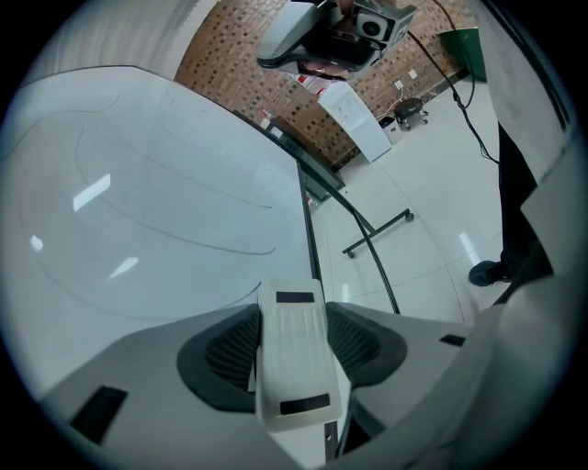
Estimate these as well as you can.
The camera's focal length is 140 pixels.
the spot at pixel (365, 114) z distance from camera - 39.2 inches
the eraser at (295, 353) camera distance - 2.9 inches
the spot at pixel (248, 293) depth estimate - 4.6 inches
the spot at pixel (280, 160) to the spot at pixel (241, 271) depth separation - 10.7 inches
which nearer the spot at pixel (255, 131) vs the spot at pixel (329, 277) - the spot at pixel (255, 131)
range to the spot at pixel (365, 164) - 58.2 inches
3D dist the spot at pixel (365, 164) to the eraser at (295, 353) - 74.0 inches
